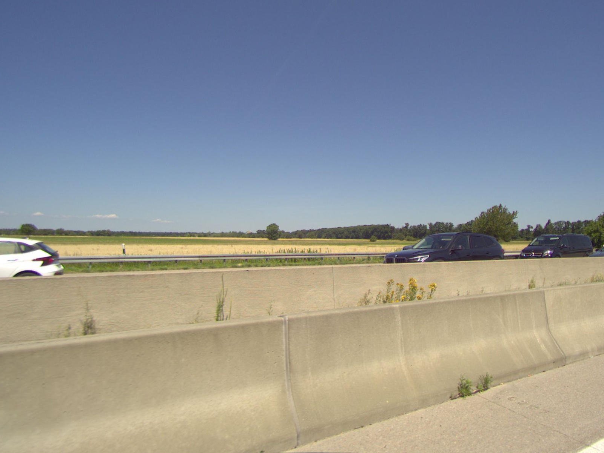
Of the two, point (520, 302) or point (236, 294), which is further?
point (236, 294)

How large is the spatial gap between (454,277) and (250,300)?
4035mm

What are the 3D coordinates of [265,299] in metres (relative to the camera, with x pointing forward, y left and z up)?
(5.07, 0.50, -0.96)

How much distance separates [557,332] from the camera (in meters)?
4.40

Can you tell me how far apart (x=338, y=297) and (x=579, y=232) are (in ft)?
211

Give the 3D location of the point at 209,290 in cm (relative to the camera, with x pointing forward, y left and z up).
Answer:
(469, 115, -77)

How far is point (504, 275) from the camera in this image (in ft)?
24.9

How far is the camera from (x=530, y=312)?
4.30 metres

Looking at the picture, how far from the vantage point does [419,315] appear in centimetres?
346

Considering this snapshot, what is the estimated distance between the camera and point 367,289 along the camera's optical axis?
5881 mm

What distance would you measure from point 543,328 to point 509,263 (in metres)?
3.74

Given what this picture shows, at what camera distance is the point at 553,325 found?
4.53m

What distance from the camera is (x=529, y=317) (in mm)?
4269

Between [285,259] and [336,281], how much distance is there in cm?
1839

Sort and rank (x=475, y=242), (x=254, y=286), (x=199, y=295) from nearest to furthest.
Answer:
(x=199, y=295) → (x=254, y=286) → (x=475, y=242)

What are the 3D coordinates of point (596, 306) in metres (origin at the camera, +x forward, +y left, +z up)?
(5.08, -4.18, -1.09)

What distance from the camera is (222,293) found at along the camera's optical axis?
4707 millimetres

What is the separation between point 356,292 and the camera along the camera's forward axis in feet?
18.9

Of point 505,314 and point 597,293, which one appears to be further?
point 597,293

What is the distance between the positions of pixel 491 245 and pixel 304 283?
905 cm

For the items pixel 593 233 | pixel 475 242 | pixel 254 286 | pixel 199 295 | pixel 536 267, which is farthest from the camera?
pixel 593 233

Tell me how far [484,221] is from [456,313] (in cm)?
6955

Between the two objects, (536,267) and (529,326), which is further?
(536,267)
